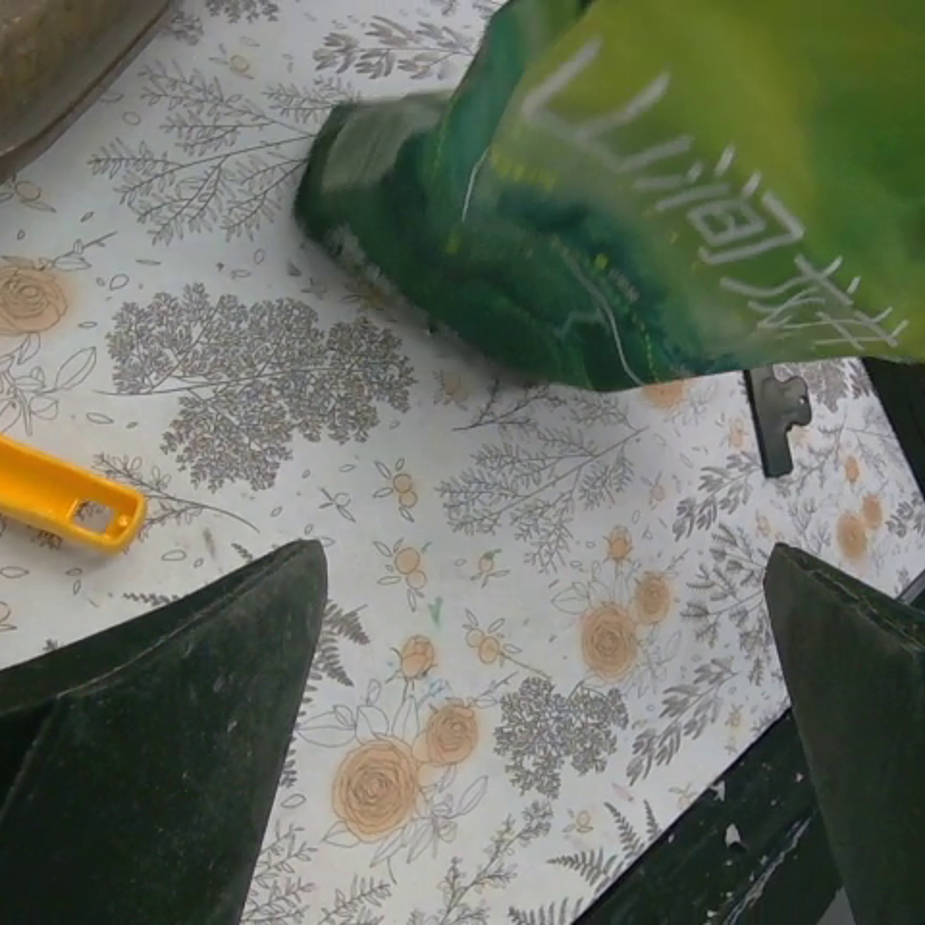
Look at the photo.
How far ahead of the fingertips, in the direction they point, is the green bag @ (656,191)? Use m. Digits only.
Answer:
0.140
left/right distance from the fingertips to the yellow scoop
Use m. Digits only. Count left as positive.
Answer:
+0.185
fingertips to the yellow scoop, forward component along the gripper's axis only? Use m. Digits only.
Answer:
0.077
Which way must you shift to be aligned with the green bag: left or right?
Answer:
right
